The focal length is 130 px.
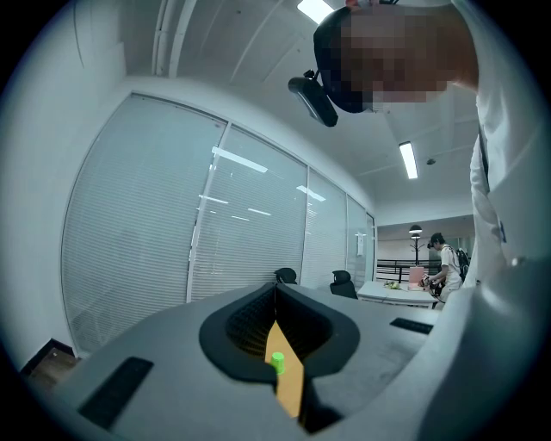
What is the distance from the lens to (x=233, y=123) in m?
1.059

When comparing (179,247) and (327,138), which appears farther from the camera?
(327,138)

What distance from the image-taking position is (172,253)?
29.47 inches

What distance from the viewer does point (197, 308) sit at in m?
0.061

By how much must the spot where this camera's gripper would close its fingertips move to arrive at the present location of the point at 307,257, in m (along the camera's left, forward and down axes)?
(-0.375, 1.353, 0.377)

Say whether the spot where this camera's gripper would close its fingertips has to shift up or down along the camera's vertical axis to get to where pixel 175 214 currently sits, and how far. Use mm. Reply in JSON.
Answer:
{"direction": "up", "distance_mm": 92}

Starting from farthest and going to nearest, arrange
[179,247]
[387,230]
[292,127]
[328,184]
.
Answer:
[387,230], [328,184], [292,127], [179,247]

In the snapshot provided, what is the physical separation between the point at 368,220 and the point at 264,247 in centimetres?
307.2

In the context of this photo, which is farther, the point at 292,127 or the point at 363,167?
the point at 363,167

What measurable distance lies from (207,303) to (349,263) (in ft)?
8.311

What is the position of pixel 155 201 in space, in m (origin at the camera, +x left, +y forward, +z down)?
(0.824, 0.707, -0.127)

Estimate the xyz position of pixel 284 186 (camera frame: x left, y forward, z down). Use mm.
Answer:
(-102, 1361, -363)

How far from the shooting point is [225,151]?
102.2cm

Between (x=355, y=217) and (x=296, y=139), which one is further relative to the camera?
(x=355, y=217)

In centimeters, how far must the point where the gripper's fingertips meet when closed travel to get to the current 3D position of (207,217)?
95.7

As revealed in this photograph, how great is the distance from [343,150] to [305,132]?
1.243 m

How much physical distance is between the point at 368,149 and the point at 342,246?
7.165ft

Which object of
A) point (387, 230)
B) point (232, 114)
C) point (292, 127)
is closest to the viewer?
point (232, 114)

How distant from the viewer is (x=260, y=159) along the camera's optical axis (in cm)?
122.2

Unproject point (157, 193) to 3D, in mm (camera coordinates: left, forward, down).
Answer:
(822, 715, -189)

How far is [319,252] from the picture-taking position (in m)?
1.601

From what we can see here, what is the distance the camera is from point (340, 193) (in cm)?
209.0

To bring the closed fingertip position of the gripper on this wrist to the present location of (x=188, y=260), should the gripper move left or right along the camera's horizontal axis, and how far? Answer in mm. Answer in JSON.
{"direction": "left", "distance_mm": 619}

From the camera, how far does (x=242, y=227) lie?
106.2 centimetres

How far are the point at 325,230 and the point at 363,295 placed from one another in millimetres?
1015

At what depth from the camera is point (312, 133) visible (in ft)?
6.023

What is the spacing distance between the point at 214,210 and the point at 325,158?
6.178 ft
